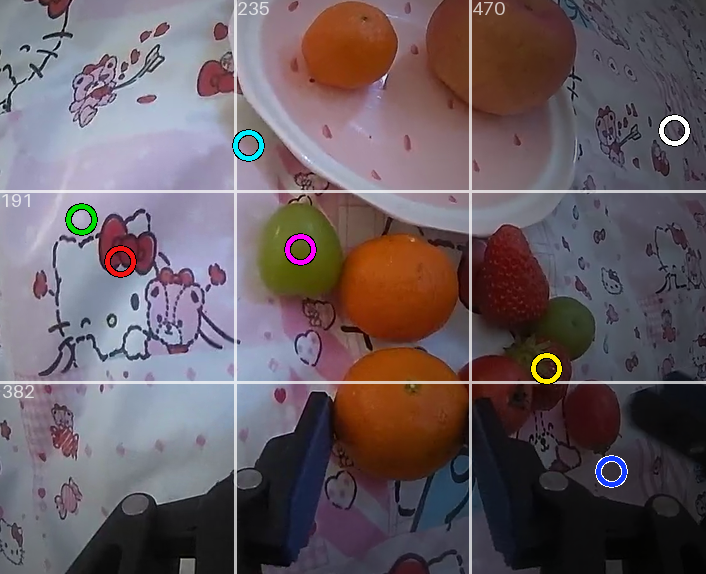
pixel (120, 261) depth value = 4.8 inches
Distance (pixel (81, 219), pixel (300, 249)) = 3.2 inches
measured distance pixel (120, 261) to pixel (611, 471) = 9.7 inches
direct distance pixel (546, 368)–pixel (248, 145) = 5.7 inches
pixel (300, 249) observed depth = 5.1 inches
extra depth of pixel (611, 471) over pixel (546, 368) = 0.8 inches
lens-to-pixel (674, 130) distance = 9.6 inches
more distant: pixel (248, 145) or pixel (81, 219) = pixel (248, 145)
